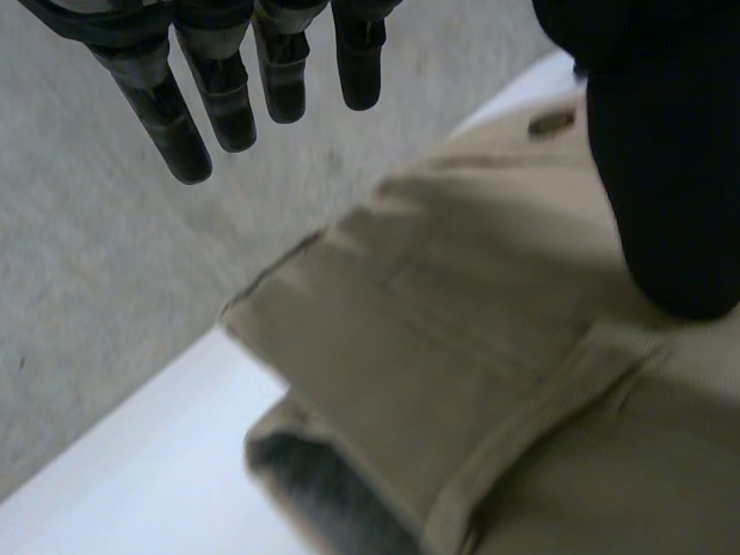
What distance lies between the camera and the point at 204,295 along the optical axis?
0.564 meters

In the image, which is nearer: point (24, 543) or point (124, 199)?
point (24, 543)

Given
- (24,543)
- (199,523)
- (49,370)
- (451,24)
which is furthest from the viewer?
(451,24)

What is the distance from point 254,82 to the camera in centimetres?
57.2

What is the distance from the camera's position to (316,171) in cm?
62.2

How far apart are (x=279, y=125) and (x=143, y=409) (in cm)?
36.5

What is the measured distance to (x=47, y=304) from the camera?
0.488 m

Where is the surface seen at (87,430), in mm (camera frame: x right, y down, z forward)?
(-310, 168, 512)

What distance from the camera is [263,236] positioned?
593 millimetres

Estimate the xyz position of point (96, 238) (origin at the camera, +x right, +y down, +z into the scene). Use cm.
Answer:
(-29.5, -4.2, 50.5)

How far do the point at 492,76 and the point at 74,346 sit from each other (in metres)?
0.698

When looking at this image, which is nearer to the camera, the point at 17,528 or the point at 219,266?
the point at 17,528

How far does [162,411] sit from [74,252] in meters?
0.209

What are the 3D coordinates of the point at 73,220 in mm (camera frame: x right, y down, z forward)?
(-313, -60, 494)

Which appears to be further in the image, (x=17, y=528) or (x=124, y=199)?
(x=124, y=199)

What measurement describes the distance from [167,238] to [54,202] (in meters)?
0.114

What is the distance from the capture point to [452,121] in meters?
0.722

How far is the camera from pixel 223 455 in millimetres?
289

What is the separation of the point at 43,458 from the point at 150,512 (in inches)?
11.99

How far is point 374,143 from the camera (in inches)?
25.96

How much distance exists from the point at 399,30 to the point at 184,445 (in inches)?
23.75

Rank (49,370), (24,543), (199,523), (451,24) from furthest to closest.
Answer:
(451,24) > (49,370) > (24,543) > (199,523)

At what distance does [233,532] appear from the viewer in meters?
0.225
